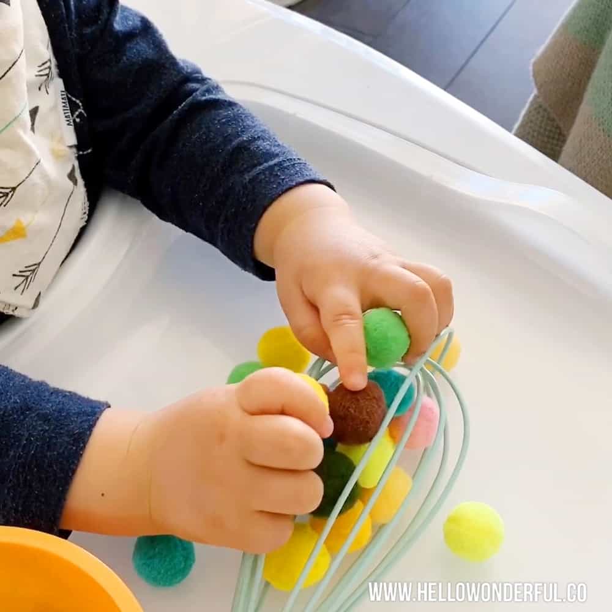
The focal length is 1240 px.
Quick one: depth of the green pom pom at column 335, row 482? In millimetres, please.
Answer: 436 mm
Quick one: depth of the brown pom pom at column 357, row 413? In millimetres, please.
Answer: 432 mm
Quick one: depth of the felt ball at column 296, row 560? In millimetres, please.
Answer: 437 mm
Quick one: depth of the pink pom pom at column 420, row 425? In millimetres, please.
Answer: 472 mm
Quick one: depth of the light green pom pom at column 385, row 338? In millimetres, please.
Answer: 452 mm
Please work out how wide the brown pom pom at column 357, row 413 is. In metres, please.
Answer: 0.024 m
